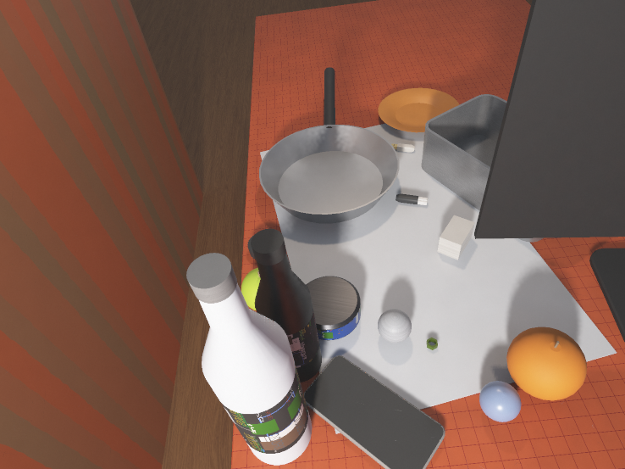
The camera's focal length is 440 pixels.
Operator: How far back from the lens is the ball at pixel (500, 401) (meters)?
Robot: 0.470 m
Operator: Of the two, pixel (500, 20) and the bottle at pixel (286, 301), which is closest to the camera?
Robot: the bottle at pixel (286, 301)
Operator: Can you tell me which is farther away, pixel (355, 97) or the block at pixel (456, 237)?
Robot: pixel (355, 97)
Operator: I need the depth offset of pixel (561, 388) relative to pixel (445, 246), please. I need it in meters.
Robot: -0.187 m
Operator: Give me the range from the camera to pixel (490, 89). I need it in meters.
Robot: 0.951 m
